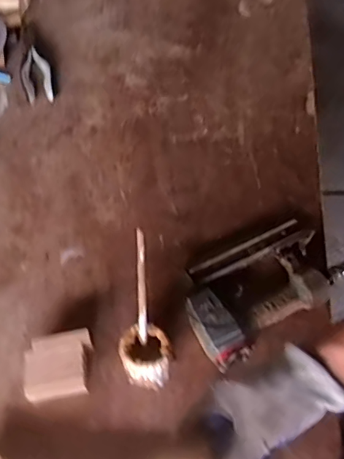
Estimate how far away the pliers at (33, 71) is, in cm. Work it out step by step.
Edges: (28, 49), (34, 103)
Actual span parallel to the image plane ≈ 10.3 cm
Span in the image = √((34 - 28)² + (103 - 49)²) = 54 px
Focal length ≈ 480 px
Distance = focal length · actual span / span in the image = 480 · 10.3 / 54 = 91.6 cm
